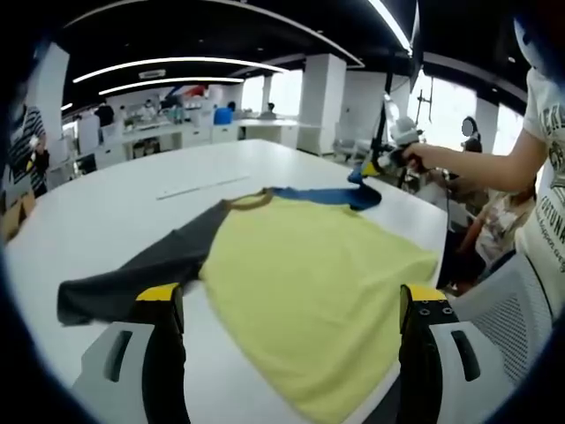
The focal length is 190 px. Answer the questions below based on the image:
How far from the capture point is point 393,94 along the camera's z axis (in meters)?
3.36

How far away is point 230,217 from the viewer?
1.188 ft

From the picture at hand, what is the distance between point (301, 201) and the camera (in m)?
0.45

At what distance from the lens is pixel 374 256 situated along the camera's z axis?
305 mm

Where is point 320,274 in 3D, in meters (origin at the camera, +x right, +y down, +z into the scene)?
(0.044, 0.097, 0.266)

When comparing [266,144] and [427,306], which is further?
[266,144]

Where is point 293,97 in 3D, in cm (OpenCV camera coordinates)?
(8.4, -316.3, 467.5)

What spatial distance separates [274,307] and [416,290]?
17.1cm

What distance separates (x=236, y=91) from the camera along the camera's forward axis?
540.0cm

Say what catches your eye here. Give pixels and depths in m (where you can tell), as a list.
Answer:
- blue sleeve [331, 195]: 0.496 m
- thin pale strip [203, 187]: 0.479 m
- dark grey sleeve [141, 269]: 0.190 m
- white mesh chair [508, 309]
- white table [115, 208]
- person [549, 178]

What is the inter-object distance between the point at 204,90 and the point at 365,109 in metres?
5.04

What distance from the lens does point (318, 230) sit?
356 mm

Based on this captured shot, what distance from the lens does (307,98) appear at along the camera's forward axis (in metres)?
3.85

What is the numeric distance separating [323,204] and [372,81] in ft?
15.90

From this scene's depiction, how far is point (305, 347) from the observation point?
164mm

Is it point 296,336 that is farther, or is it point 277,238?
point 277,238

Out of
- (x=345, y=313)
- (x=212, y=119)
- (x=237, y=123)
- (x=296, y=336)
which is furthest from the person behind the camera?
(x=237, y=123)

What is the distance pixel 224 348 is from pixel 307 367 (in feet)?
0.30
